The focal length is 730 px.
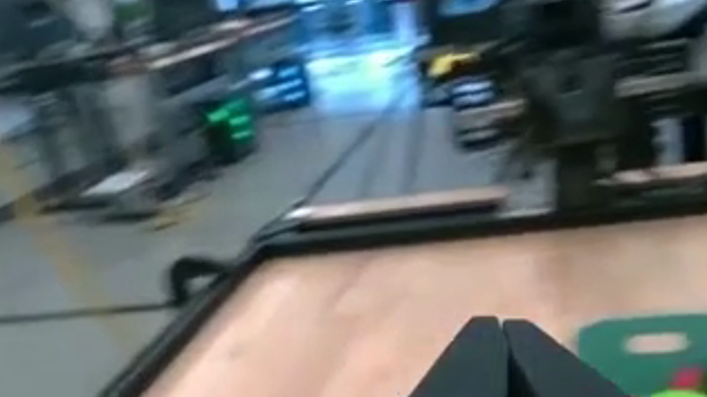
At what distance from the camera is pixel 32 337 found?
10.191 feet

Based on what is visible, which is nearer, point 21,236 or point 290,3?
point 21,236

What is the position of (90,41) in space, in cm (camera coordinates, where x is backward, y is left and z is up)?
(-461.0, 155.4, 93.7)

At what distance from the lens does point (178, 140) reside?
536.5 cm

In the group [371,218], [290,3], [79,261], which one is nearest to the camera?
[371,218]

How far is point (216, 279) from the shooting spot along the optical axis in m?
0.780

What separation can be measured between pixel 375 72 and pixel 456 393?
564.9cm

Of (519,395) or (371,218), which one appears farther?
(371,218)

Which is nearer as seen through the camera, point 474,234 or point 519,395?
point 519,395

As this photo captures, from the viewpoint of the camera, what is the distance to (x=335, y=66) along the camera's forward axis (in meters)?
5.672

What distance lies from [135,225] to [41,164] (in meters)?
1.420

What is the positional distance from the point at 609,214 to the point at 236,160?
487.8 centimetres

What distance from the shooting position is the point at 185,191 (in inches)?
194.99

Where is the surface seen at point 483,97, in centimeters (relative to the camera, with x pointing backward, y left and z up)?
(-55.8, -10.2, 7.8)

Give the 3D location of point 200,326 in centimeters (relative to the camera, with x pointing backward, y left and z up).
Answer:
(-70.9, 14.3, -12.3)

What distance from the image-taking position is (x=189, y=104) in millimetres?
5418

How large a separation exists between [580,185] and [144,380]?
46.5 cm

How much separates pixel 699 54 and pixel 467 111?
2.700 ft

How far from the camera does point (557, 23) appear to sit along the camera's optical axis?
21.36 inches

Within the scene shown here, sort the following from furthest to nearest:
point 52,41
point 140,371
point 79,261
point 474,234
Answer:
point 52,41, point 79,261, point 474,234, point 140,371

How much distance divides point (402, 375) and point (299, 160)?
4.601 m

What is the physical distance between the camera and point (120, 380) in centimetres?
61.0

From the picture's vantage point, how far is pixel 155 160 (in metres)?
5.238
